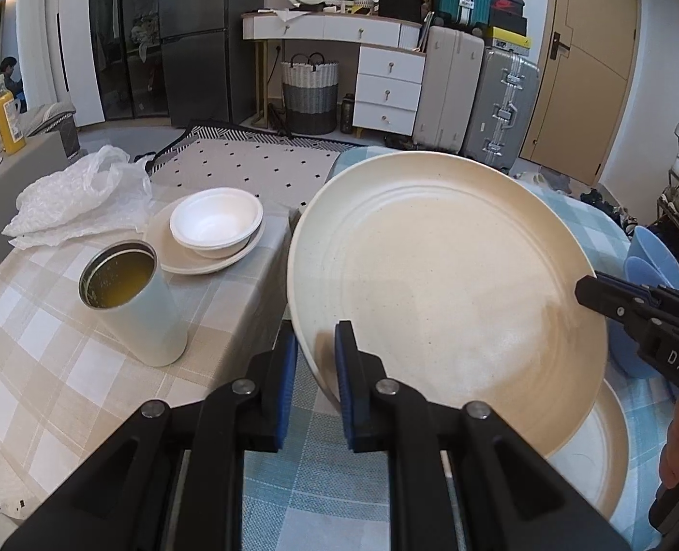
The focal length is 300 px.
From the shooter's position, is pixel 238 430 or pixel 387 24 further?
pixel 387 24

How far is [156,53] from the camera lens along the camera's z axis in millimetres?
1512

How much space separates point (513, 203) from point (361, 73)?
5.953ft

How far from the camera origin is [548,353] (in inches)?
6.63

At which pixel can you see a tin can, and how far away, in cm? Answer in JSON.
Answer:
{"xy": [133, 302], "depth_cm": 22.6}

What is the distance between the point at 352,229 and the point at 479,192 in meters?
0.121

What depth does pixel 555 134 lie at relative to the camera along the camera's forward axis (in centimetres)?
193.1

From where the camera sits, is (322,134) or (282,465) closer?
(282,465)

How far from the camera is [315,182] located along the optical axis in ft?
4.977

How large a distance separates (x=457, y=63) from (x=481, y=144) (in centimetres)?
56.3

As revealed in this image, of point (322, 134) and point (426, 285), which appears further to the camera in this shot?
point (322, 134)

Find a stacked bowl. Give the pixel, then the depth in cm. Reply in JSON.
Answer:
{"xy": [216, 221], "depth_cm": 48.7}

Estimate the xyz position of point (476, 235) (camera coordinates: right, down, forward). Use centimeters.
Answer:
(10.7, -2.9, 21.2)

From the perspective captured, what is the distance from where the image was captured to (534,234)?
211 mm

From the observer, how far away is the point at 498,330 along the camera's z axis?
0.600 ft

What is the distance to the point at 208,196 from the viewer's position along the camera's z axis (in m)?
0.491

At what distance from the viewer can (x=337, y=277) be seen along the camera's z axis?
0.178m

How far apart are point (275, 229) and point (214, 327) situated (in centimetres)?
23.2

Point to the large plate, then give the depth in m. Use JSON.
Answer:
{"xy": [444, 287], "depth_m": 0.194}

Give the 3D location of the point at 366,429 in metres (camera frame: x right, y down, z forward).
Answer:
(0.008, 0.041, 0.072)
